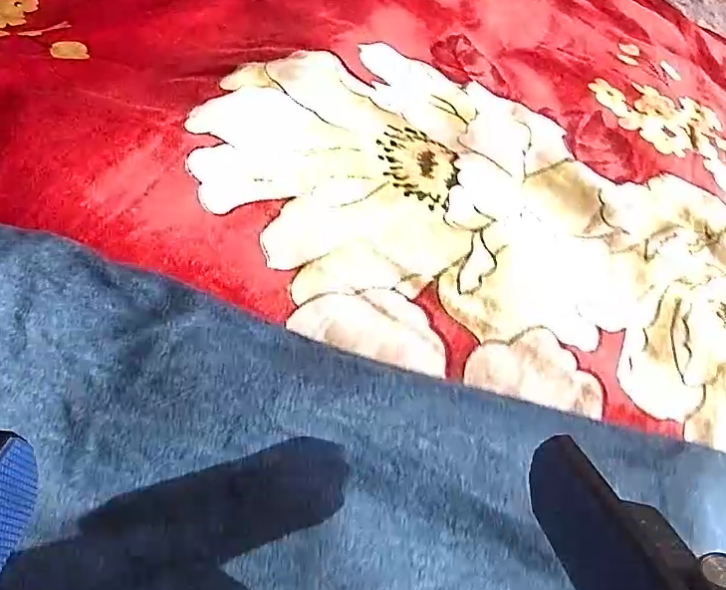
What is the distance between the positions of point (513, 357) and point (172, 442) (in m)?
0.101

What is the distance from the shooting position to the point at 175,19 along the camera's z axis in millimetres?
268

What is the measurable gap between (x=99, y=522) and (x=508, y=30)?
0.308m

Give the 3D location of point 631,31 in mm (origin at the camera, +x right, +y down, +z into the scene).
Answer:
(188, -174, 359)

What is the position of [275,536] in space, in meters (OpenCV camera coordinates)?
(-0.019, 0.056, 0.132)

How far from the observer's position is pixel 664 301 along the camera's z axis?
8.19 inches

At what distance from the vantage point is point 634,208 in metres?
0.237

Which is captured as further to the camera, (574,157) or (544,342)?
(574,157)

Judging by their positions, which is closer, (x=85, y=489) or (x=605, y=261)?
(x=85, y=489)

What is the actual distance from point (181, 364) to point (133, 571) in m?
0.053

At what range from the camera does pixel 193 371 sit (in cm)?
14.7

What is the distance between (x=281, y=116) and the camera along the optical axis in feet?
0.667

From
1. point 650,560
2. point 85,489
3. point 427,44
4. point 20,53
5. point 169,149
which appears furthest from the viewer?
point 427,44

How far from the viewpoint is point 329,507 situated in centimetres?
13.8

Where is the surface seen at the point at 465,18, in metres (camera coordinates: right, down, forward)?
(0.059, -0.147, 0.303)

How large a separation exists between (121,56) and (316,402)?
0.596 feet

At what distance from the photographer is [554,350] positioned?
18.5 centimetres

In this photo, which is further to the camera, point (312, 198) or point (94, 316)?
point (312, 198)

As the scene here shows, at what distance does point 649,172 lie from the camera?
257mm

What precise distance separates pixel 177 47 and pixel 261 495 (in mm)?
207

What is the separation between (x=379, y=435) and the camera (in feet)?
0.488

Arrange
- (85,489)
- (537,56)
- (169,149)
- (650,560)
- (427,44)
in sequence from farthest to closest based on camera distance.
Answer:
(537,56) → (427,44) → (169,149) → (85,489) → (650,560)

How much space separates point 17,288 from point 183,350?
0.048 meters
